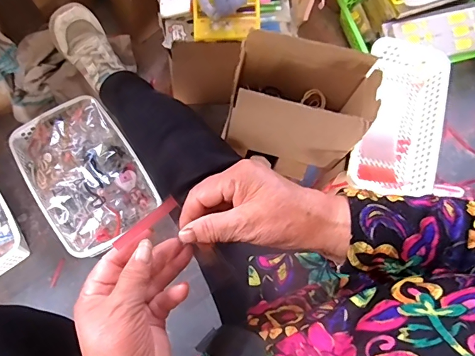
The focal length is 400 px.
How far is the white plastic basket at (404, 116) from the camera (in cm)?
67.2
